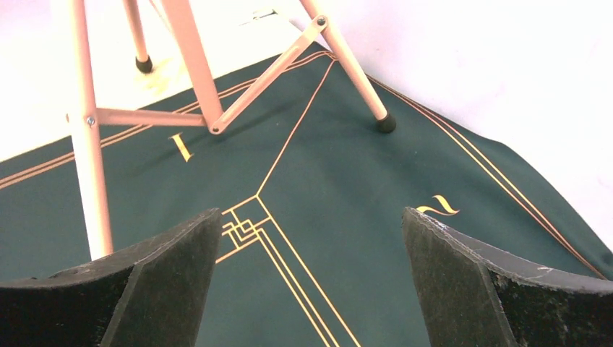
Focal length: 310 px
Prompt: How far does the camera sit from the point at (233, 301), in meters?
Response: 0.246 meters

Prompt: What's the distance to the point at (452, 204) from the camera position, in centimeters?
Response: 29.7 centimeters

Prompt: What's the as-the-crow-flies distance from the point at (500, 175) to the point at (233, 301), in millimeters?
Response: 281 millimeters

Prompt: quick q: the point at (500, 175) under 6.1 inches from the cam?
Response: no

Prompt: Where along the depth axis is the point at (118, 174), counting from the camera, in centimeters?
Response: 31.5 centimeters

